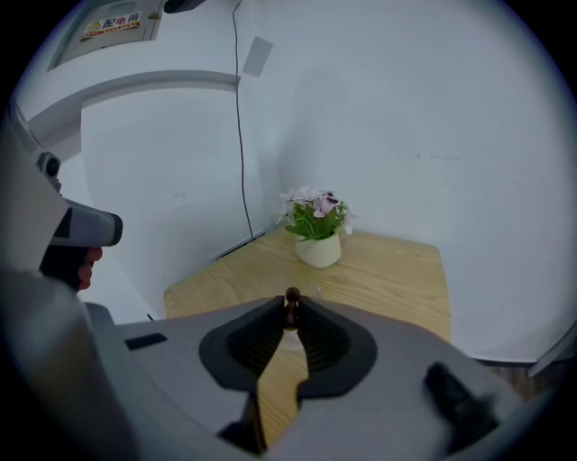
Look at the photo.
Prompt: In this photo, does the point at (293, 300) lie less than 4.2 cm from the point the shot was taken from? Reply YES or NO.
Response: NO.

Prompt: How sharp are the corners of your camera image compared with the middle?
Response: Darker and blurrier

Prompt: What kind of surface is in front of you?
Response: It is a light wood-coloured tabletop standing against pale walls.

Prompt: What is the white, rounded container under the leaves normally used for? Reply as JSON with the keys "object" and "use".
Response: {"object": "flower pot", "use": "holding plants or flowers"}

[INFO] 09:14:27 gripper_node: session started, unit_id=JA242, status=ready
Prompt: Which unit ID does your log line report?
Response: The log line reports the unit ID JA242.

